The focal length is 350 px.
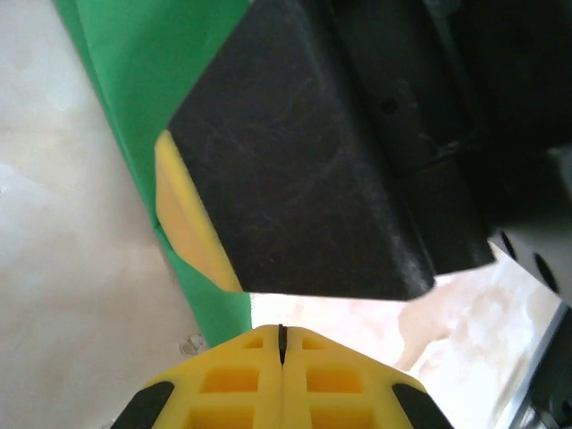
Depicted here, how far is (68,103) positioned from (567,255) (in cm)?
11.5

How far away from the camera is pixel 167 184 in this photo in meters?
0.07

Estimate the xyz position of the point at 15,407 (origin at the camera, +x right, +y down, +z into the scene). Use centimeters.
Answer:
(-6.8, 4.9, 9.0)

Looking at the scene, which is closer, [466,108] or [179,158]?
[466,108]

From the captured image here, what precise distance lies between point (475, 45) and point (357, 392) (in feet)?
0.20

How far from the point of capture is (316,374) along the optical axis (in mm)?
72

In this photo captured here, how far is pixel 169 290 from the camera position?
0.11 metres

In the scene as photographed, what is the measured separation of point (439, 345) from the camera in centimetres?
15.7

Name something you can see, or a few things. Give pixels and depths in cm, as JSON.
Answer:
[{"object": "paper", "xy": [125, 80], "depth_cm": 10.4}]

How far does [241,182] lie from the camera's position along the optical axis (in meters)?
0.07

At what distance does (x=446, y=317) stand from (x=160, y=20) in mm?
164

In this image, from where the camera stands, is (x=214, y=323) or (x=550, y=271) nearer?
(x=550, y=271)

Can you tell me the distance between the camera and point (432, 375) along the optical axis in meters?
0.15

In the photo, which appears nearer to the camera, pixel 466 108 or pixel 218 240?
pixel 466 108

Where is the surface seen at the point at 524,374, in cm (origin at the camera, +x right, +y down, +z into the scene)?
(12.9, 8.3, 18.3)

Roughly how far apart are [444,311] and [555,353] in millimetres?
90

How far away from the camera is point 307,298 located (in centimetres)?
12.8

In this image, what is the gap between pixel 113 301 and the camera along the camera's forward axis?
0.329 ft
